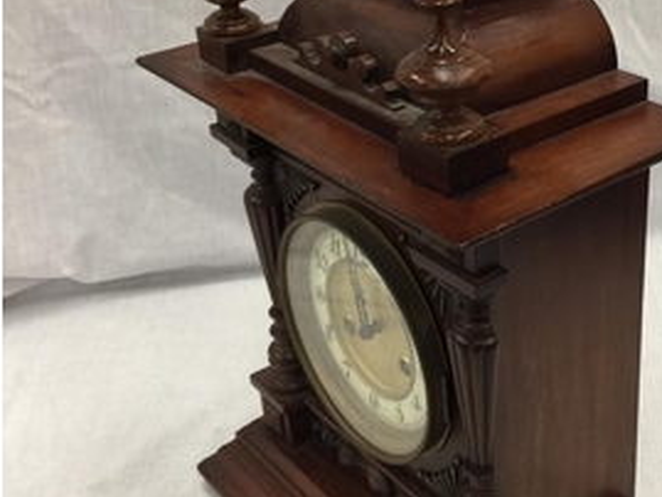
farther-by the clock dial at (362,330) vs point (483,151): 115 millimetres
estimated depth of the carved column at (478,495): 681 millimetres
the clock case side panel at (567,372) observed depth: 696 millimetres
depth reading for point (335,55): 664 millimetres
